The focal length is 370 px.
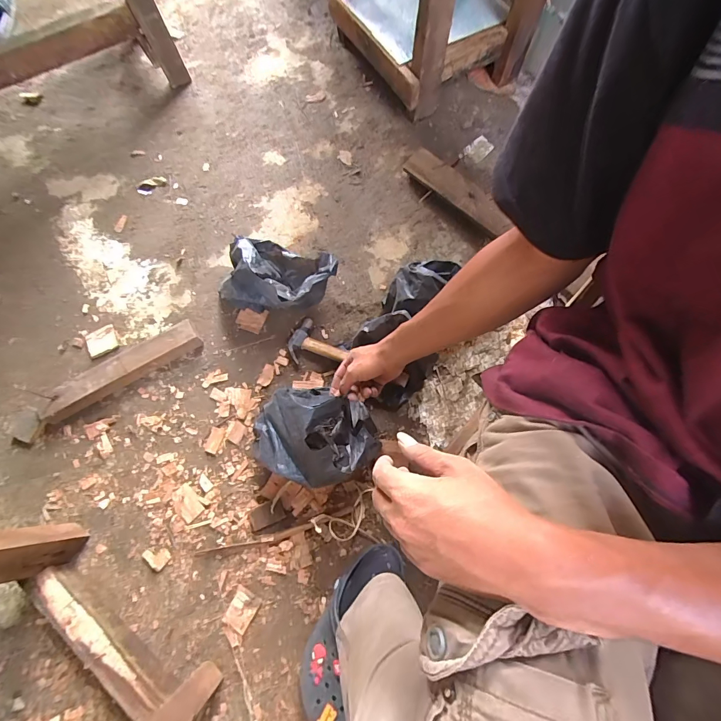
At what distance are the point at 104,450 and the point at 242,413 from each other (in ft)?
0.864

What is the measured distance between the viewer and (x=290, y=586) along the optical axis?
24.62 inches

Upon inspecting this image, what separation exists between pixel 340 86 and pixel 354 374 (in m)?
0.862

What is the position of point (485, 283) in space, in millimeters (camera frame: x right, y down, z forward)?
(138, -84, 404)

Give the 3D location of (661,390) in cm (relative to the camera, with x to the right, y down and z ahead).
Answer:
(20.2, 2.0, 24.7)

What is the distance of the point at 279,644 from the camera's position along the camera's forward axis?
0.598m

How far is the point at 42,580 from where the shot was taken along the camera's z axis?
57.5 centimetres

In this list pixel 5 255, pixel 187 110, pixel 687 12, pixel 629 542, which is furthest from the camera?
pixel 187 110

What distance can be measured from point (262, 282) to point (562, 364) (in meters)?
0.537

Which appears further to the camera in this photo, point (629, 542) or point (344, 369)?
point (344, 369)

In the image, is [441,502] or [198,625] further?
[198,625]

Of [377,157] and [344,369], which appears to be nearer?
[344,369]

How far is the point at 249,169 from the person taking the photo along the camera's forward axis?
35.50 inches

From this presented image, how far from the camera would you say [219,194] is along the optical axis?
34.60 inches

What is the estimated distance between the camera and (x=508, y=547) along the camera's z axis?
0.223 m

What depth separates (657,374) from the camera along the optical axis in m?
0.248

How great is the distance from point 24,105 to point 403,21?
1033mm

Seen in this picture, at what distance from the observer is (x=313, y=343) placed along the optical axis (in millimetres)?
734

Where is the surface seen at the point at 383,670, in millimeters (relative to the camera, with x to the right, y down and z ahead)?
(22, 295, 351)

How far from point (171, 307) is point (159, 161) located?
0.412 m

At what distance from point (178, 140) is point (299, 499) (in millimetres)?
927

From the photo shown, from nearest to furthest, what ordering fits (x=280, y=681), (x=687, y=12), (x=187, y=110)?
(x=687, y=12) < (x=280, y=681) < (x=187, y=110)

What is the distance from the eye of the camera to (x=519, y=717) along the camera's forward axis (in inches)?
8.17
